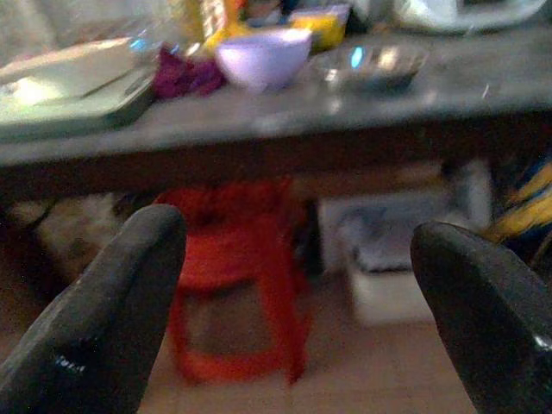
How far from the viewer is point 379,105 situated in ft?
1.367

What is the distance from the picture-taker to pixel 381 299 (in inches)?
36.68

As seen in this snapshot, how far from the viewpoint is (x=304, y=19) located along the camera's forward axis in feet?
2.186

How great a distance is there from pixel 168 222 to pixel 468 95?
1.493 ft

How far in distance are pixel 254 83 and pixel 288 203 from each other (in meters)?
0.371

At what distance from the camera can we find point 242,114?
43.8 centimetres

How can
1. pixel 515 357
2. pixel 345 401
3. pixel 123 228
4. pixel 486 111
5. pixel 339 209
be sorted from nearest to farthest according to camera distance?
pixel 515 357
pixel 123 228
pixel 486 111
pixel 345 401
pixel 339 209

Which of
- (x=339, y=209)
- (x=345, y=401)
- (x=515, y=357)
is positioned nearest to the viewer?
(x=515, y=357)

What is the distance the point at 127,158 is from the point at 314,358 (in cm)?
74.5

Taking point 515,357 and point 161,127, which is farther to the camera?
point 161,127

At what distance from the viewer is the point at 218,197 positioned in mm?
770

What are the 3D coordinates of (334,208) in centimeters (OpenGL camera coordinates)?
(15.5, -0.2, -99.3)

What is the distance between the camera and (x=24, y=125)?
1.371 ft

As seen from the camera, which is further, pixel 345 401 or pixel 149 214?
pixel 345 401

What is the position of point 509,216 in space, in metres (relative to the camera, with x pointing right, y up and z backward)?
(0.590, -0.024, -0.884)

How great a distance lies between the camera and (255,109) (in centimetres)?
45.0

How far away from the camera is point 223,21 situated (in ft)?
2.424

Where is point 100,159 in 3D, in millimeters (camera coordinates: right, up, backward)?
(-213, 57, -408)

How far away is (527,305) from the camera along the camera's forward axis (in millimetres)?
61

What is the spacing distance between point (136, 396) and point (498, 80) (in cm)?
55.2

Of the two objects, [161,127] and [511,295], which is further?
[161,127]

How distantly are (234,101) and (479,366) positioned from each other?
460 mm

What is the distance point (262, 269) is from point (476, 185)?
0.624m
